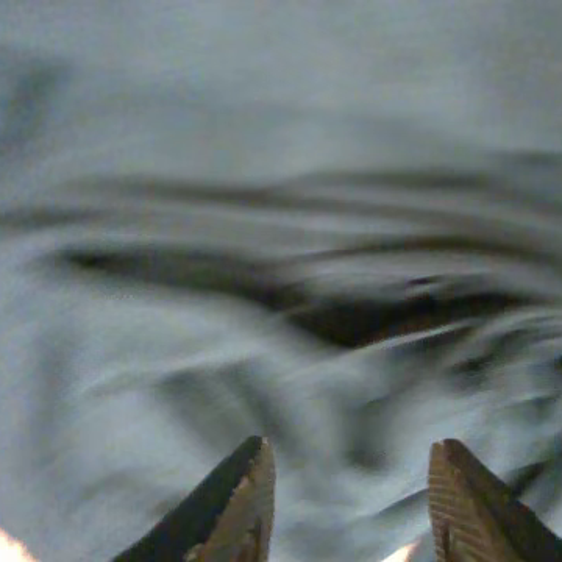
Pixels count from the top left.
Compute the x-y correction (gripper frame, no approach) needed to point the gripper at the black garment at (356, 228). right by 0.1 in, up by 0.5 in
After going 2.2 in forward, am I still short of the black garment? yep
